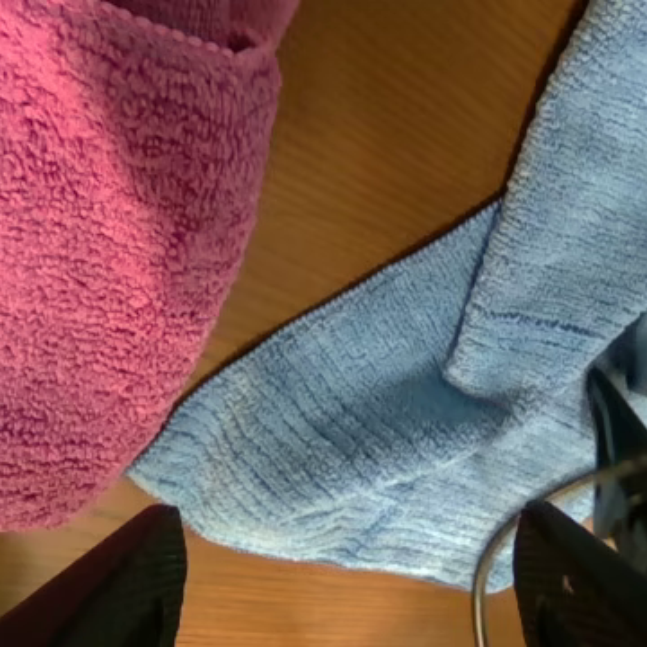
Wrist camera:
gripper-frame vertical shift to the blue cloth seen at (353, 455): down by 99 mm
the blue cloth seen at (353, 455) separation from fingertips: 174 mm
